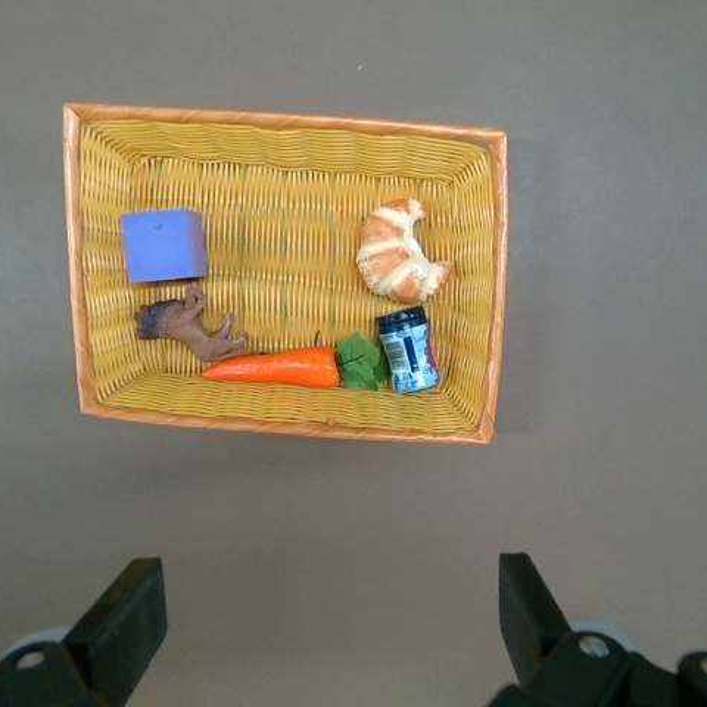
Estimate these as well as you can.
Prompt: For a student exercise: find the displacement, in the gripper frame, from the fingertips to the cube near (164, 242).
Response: left 175 millimetres; up 121 millimetres; forward 373 millimetres

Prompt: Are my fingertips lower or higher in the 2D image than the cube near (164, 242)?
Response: lower

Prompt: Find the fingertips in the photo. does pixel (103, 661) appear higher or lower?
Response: lower

